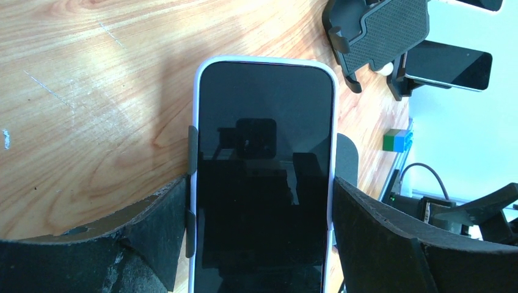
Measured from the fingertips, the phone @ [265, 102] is 4 cm away.
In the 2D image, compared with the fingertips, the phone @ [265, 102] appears higher.
